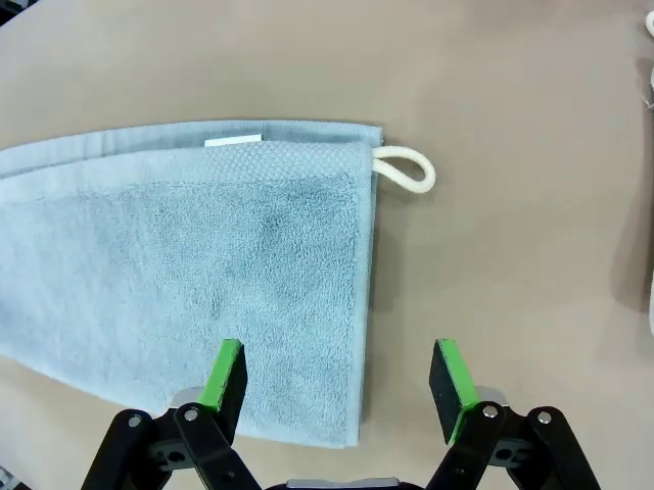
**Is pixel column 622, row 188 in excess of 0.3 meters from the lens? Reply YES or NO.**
NO

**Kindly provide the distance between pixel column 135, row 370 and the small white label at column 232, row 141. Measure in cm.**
~16.6 centimeters

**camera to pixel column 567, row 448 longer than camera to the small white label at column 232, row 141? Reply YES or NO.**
NO

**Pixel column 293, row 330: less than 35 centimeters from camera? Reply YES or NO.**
YES

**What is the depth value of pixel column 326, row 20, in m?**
~0.157 meters

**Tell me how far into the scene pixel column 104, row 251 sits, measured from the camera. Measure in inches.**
~8.1 inches

